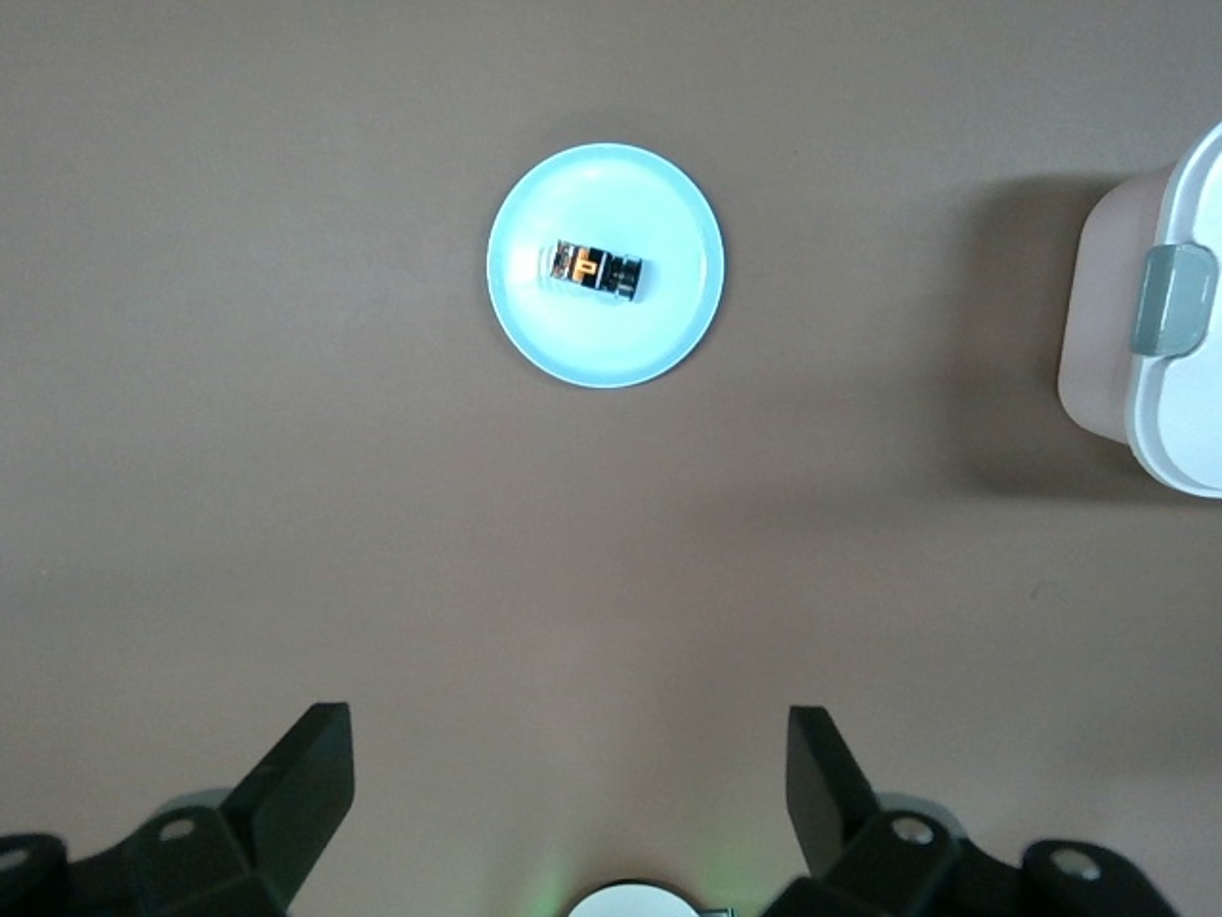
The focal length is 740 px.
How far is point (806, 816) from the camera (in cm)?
13.8
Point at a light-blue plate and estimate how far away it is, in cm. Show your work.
Pixel: (617, 199)
Opposite edges: (605, 144), (605, 386)
Apparent size = 386 - 144 = 242 px
True size ≈ 18.5 cm
Depth = focal length · true size / apparent size = 740 · 18.5 / 242 = 56.6 cm
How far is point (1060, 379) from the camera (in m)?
0.583
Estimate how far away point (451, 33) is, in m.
0.563
